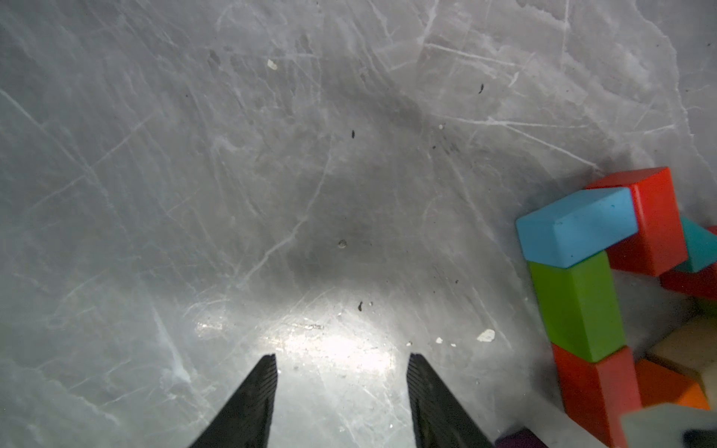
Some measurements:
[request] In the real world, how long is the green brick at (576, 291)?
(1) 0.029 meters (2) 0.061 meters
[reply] (2)
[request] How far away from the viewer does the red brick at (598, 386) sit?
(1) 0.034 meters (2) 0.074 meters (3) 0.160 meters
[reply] (3)
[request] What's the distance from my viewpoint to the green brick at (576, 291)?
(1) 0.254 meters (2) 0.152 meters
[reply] (2)
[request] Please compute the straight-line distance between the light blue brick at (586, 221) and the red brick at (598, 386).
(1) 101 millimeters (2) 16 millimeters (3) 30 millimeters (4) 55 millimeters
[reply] (1)
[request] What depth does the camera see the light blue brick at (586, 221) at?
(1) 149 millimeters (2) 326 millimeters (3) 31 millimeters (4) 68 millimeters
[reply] (1)
